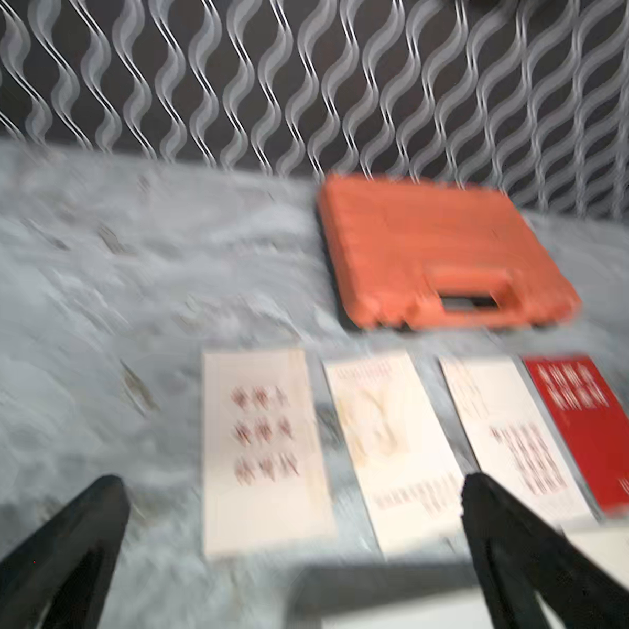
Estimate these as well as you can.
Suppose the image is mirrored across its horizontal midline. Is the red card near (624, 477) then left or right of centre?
right
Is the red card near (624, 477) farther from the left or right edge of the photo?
left
